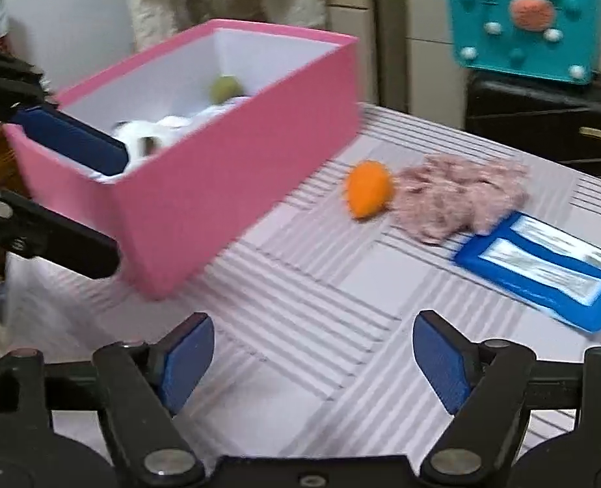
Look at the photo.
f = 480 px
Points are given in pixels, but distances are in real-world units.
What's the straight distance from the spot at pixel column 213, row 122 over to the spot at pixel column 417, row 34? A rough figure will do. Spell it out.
ninety-six centimetres

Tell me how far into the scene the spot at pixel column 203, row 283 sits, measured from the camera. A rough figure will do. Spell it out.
thirty-seven centimetres

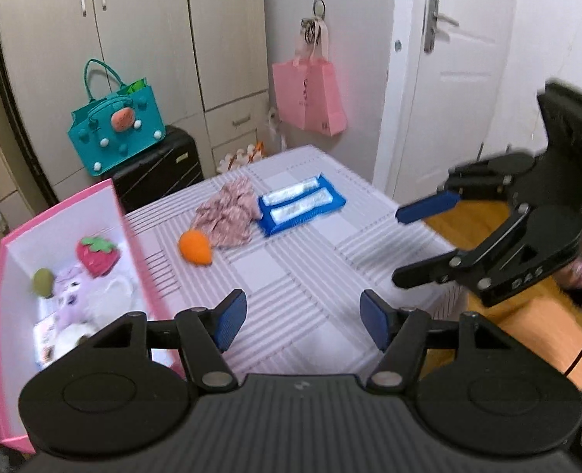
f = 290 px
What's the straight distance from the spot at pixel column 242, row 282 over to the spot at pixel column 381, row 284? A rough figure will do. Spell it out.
seventeen centimetres

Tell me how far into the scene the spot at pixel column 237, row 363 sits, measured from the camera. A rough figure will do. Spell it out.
twenty-eight centimetres

